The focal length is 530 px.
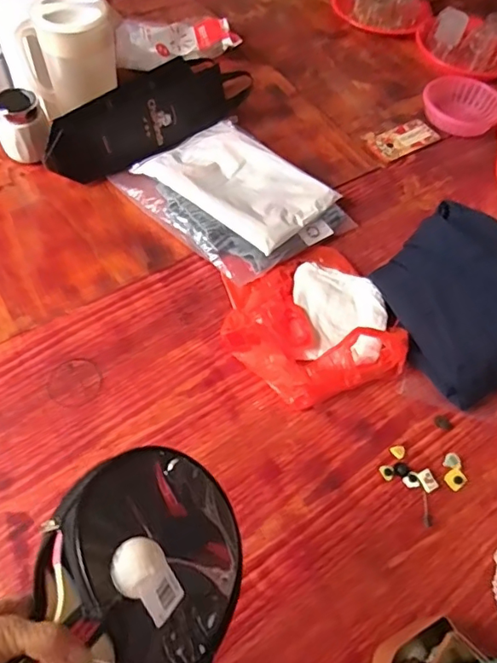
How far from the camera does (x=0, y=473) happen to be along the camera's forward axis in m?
0.69

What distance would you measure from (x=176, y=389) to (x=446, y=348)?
1.310 feet

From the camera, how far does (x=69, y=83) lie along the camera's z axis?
90.5cm

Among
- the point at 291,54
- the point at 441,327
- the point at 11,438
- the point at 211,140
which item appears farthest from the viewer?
the point at 291,54

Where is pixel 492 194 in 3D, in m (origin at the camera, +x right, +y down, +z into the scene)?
(0.488, -0.274, 1.042)

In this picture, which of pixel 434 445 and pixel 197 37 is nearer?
pixel 434 445

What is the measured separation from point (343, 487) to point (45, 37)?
831 mm

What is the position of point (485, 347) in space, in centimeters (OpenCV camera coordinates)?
(34.0, 2.2, 76.4)

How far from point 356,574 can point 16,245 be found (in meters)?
0.71

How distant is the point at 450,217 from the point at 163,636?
69.9cm

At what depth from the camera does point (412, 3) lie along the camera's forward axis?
51.08 inches

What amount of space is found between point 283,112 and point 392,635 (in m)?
0.94

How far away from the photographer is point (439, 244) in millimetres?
797

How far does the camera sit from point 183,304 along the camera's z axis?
837mm

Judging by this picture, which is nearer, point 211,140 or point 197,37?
point 211,140

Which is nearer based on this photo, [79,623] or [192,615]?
[79,623]

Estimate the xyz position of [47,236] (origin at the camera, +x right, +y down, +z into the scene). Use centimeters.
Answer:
(-34.3, -16.3, 88.7)

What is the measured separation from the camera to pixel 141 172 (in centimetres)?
93.0

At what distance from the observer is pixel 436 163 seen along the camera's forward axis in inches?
42.03

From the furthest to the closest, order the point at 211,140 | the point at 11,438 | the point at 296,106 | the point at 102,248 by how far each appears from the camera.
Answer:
the point at 296,106, the point at 211,140, the point at 102,248, the point at 11,438

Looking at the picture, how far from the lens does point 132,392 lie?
2.480ft

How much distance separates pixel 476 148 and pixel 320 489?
0.81 m

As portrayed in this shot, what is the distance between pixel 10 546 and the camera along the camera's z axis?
65.5cm
